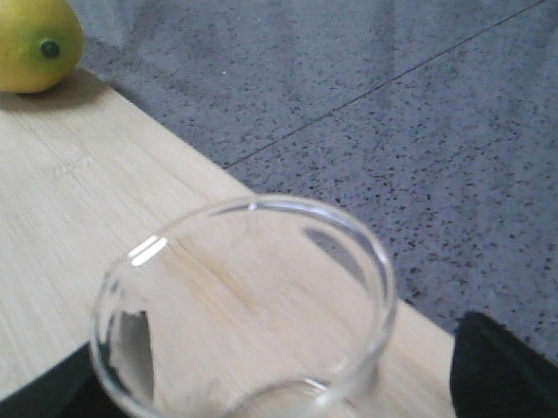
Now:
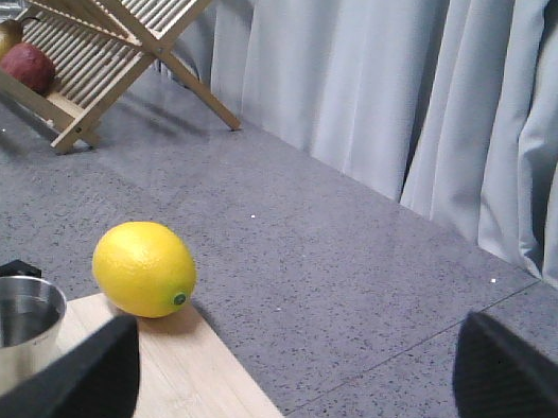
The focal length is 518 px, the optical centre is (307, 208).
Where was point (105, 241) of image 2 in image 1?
out of view
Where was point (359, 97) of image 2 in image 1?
out of view
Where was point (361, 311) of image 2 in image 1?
[333, 55]
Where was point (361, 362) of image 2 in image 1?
[330, 101]
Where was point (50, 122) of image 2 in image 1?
out of view
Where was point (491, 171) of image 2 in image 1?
out of view
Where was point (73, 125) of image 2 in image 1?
out of view
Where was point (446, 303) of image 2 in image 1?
[448, 27]
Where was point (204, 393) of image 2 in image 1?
[99, 154]
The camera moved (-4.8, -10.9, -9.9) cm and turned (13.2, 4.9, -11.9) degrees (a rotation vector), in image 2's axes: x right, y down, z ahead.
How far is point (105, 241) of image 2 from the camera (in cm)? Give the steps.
In image 1: out of view, so can't triangulate
Depth by eye ≈ 37.6 cm
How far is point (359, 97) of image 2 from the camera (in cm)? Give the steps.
In image 1: out of view, so can't triangulate
Depth by eye ≈ 69.5 cm
